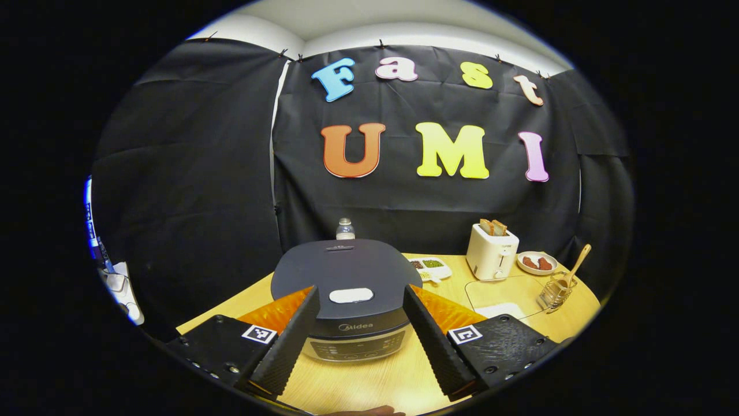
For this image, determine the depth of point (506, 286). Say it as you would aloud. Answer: three hundred eighty-four millimetres
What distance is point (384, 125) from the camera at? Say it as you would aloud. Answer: seven hundred sixty-two millimetres
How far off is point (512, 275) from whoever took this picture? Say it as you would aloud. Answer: four hundred nineteen millimetres
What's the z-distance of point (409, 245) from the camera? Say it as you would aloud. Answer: seven hundred ninety-seven millimetres
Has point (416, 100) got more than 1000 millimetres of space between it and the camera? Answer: no
